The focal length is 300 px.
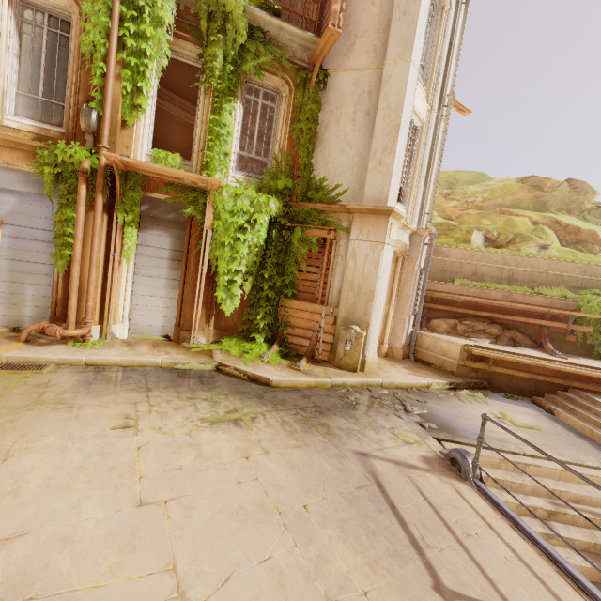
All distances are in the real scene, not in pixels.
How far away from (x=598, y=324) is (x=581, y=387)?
11.9ft

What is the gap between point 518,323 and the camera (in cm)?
1123

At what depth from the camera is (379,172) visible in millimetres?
8242

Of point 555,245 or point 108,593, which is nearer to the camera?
point 108,593

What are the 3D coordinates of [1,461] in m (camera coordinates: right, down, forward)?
(-3.41, 1.84, 3.43)

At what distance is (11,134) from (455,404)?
1244 cm

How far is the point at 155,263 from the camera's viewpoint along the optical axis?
8375 millimetres

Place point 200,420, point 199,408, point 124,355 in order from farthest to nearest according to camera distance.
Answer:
point 124,355 → point 199,408 → point 200,420

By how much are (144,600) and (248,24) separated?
440 inches

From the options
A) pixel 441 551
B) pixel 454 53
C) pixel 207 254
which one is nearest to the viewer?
pixel 441 551

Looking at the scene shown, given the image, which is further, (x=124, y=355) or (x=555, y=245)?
(x=555, y=245)

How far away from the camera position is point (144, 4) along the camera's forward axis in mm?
6867

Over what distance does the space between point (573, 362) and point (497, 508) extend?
7176 mm

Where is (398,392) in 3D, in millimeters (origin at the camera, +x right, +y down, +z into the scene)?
(2484, 2341, 7605)

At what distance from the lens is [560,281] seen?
12.0 meters

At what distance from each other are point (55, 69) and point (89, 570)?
10132 mm

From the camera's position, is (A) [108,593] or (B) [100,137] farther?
(B) [100,137]

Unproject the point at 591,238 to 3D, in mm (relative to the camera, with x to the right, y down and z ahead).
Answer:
(17228, -3646, 17812)

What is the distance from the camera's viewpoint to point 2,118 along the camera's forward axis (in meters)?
6.95

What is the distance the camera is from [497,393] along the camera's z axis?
29.2ft

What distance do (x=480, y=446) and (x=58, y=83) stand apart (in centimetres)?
1168

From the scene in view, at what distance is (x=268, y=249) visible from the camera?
901cm

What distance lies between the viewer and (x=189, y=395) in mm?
5766
